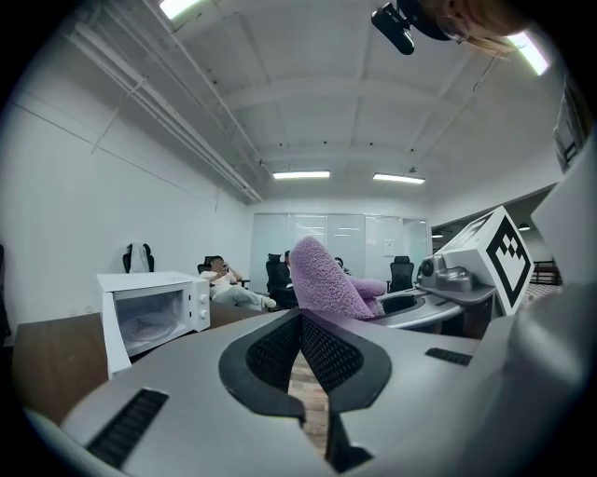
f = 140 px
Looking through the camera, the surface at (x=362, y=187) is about three hundred eighty centimetres away.
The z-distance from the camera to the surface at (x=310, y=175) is two hundred eighty-seven centimetres.
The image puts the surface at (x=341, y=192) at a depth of three hundred eighty-eight centimetres.
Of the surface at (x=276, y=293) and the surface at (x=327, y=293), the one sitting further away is the surface at (x=276, y=293).
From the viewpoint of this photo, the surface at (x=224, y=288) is one hundred sixty-four centimetres away.
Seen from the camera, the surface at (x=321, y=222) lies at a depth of three hundred ninety centimetres.
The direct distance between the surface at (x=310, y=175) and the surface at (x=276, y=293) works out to two hundred forty-three centimetres.
